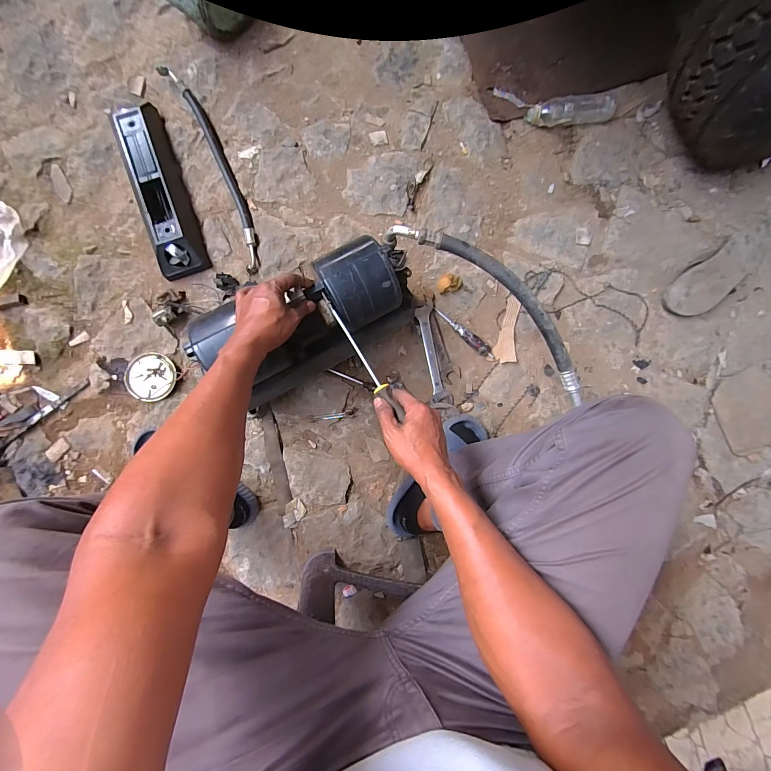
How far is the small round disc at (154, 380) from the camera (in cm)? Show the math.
Edge pixels: (123, 377), (178, 377)
True size across the line of sight ≈ 12.0 cm
Size in the image = 178 - 123 = 55 px
Focal length ≈ 340 px
Depth = focal length * true size / size in the image = 340 * 12.0 / 55 = 74.2 cm
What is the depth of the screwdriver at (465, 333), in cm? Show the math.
Edge pixels: (435, 308), (494, 359)
True size across the line of sight ≈ 18.4 cm
Size in the image = sqrt((494 - 435)^2 + (359 - 308)^2) = 78 px
Depth = focal length * true size / size in the image = 340 * 18.4 / 78 = 80.2 cm
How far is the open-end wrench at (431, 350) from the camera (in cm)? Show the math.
Edge pixels: (424, 304), (444, 408)
True size across the line of sight ≈ 24.7 cm
Size in the image = sqrt((444 - 424)^2 + (408 - 304)^2) = 106 px
Depth = focal length * true size / size in the image = 340 * 24.7 / 106 = 79.2 cm
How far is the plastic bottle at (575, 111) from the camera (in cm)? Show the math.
Edge pixels: (525, 115), (616, 107)
True size across the line of sight ≈ 21.7 cm
Size in the image = sqrt((616 - 525)^2 + (115 - 107)^2) = 91 px
Depth = focal length * true size / size in the image = 340 * 21.7 / 91 = 81.1 cm
